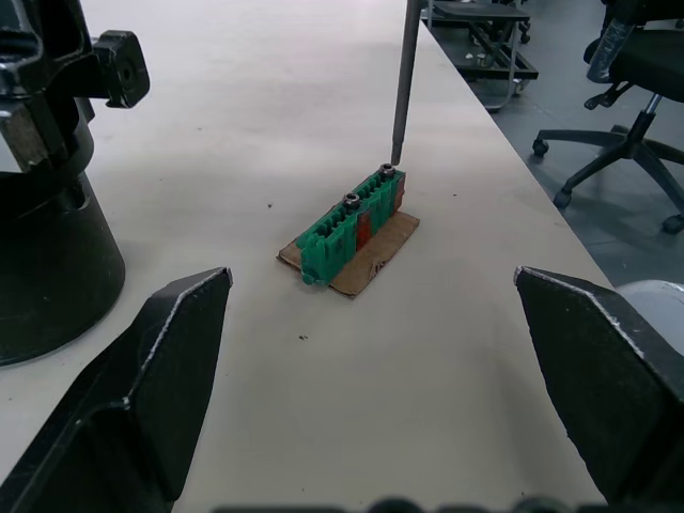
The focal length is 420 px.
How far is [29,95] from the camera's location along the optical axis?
0.064 metres

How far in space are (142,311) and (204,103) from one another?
166 millimetres

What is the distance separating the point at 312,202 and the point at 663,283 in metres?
0.287

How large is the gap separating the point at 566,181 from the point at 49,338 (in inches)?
53.19

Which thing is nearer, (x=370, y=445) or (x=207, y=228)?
(x=370, y=445)

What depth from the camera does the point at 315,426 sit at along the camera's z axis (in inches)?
3.55

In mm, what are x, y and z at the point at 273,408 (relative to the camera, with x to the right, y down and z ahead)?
(-15, 34, 93)

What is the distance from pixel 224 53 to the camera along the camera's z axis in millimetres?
264

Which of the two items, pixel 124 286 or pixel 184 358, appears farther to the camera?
pixel 124 286

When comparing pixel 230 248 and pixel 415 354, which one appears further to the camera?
pixel 230 248

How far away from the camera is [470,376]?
3.91 inches

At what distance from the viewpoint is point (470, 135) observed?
7.57 inches

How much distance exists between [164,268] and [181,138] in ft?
0.269

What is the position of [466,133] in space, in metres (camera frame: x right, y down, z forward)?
(0.058, -0.057, 0.194)

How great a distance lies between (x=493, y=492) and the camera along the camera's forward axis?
3.18 inches

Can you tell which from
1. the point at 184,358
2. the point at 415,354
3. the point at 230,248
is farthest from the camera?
the point at 230,248

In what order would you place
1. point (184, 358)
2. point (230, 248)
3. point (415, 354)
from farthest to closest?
point (230, 248) → point (415, 354) → point (184, 358)

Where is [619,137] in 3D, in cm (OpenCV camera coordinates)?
(84.3, -36.1, 126.4)

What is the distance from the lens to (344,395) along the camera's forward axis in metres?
0.096

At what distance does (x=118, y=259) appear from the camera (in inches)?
4.53

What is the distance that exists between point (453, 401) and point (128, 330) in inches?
2.70

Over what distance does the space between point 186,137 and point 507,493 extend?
17.2cm

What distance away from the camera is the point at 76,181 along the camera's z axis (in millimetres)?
88
